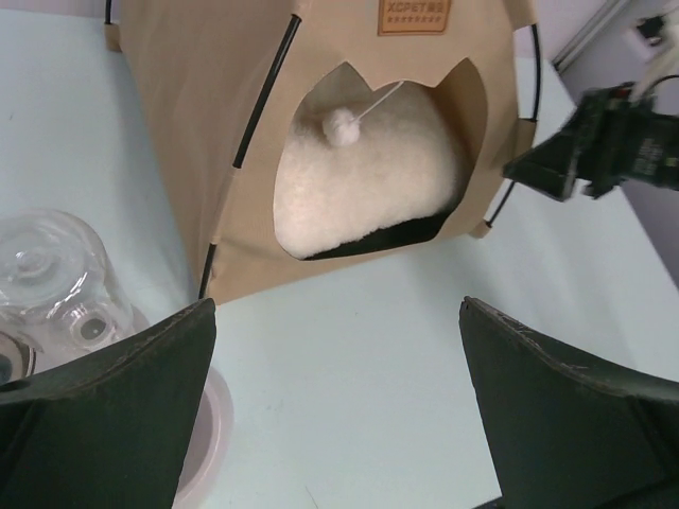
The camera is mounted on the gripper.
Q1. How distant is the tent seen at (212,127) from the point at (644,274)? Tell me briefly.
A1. Approximately 71.3 cm.

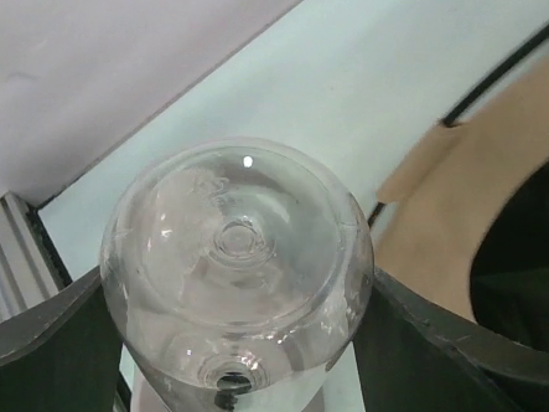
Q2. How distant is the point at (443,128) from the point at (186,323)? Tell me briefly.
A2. Approximately 18.5 cm.

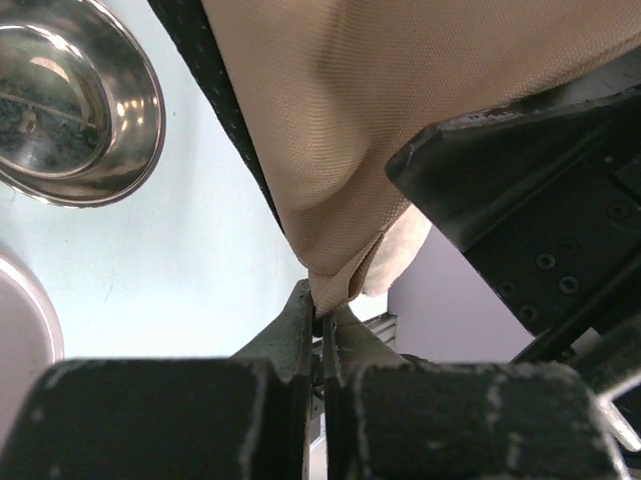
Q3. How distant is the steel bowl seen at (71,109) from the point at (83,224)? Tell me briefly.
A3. Approximately 7.1 cm.

